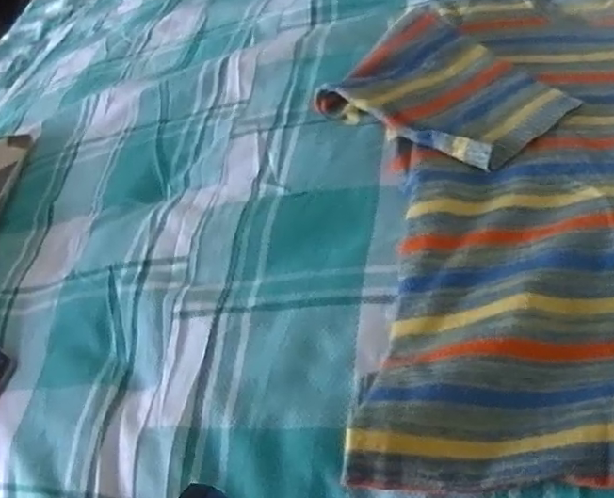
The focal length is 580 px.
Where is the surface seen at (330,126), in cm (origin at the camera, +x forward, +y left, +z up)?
(44.4, -1.5, 9.4)

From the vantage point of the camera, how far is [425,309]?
0.308m

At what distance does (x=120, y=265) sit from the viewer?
43.9 centimetres

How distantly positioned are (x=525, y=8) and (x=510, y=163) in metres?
0.201

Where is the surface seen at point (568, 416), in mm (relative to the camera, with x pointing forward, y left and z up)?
(233, -116, -75)

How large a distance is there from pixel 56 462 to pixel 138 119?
335 mm

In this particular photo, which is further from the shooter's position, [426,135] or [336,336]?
[426,135]

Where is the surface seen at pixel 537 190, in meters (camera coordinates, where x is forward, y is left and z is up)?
(0.332, -0.138, 0.038)

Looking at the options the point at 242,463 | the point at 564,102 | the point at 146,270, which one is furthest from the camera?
the point at 146,270

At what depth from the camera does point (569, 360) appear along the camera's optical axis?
0.844 ft

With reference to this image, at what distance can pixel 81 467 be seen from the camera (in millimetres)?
336

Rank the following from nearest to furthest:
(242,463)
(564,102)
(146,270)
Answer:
(242,463) → (564,102) → (146,270)

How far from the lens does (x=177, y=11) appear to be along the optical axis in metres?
0.721

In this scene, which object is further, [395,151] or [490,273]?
[395,151]

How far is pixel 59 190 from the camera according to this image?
55.1cm

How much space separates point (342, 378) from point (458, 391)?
0.074 meters

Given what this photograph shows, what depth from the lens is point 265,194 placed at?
423 mm

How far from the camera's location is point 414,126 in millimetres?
391

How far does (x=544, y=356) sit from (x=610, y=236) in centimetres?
8.7

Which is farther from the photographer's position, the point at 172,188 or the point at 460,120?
the point at 172,188

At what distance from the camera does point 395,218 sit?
1.197 feet

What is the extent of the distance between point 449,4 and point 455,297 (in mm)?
319

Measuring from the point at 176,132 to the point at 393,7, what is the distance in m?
0.235
